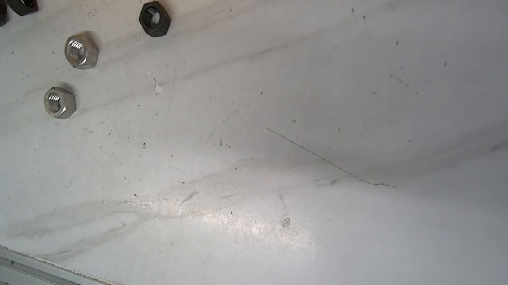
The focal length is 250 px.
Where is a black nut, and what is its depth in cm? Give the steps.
Location: (152, 8)
Edge pixels: (142, 27), (166, 11)
Size in the image = √((166 - 142)² + (27 - 11)²) = 29 px
Real size ≈ 2.2 cm
Depth = focal length × real size / size in the image = 250 × 2.2 / 29 = 19.0 cm
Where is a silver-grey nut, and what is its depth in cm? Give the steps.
Location: (80, 49)
Edge pixels: (64, 51), (98, 51)
Size in the image = 98 - 64 = 34 px
Real size ≈ 2.8 cm
Depth = focal length × real size / size in the image = 250 × 2.8 / 34 = 20.6 cm
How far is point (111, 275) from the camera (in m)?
0.25
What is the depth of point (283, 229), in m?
0.20
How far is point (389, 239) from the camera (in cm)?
18.4
